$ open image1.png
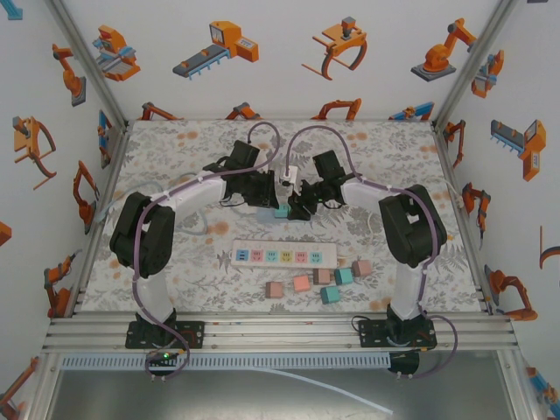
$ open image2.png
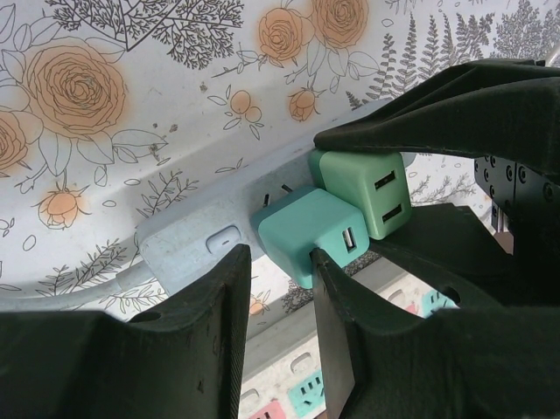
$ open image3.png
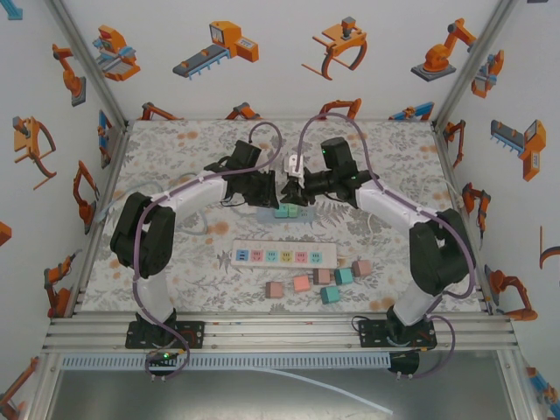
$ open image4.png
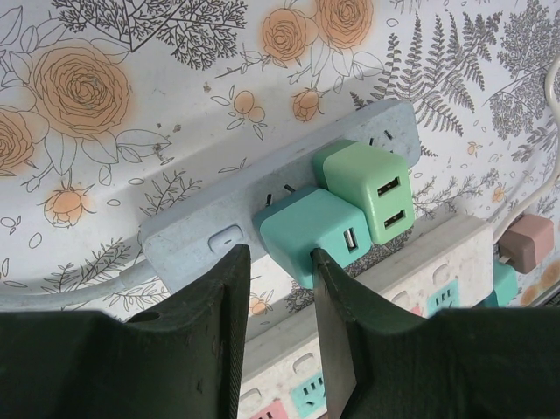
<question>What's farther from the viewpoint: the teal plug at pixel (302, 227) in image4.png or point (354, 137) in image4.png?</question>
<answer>point (354, 137) in image4.png</answer>
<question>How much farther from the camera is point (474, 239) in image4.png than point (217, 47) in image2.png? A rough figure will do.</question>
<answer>94 millimetres</answer>
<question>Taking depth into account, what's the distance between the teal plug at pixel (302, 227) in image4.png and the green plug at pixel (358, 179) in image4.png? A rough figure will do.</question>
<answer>32 millimetres</answer>
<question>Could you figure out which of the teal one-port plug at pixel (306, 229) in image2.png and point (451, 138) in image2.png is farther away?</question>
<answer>the teal one-port plug at pixel (306, 229) in image2.png</answer>
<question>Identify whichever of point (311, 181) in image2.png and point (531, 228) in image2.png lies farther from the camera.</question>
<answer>point (311, 181) in image2.png</answer>
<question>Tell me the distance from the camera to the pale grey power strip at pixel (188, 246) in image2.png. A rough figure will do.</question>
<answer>169 millimetres</answer>
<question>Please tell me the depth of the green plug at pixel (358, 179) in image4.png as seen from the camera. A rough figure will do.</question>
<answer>150 millimetres</answer>
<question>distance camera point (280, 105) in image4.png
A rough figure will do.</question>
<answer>198 millimetres</answer>
